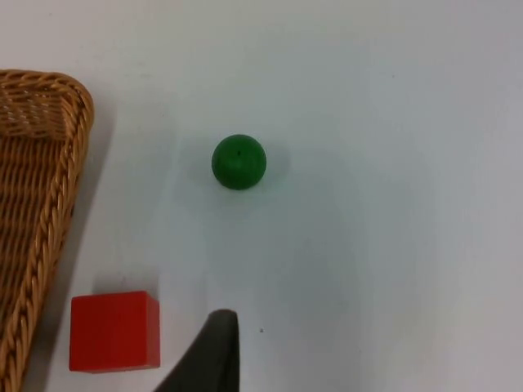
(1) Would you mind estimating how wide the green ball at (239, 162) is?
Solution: 43 mm
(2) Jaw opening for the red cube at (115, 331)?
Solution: 63 mm
